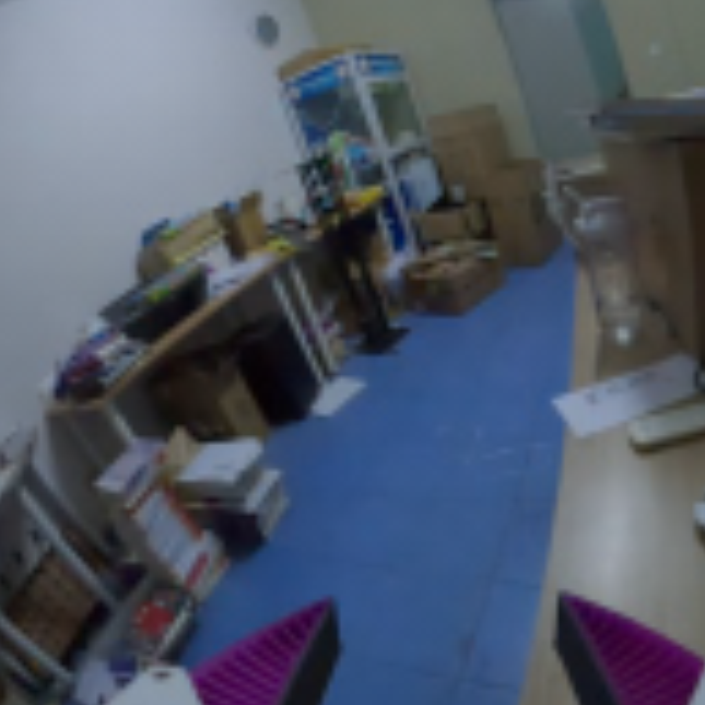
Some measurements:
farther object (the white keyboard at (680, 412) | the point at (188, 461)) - the point at (188, 461)
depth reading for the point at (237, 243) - 2.4 m
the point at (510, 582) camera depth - 1.1 m
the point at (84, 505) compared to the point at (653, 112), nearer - the point at (653, 112)
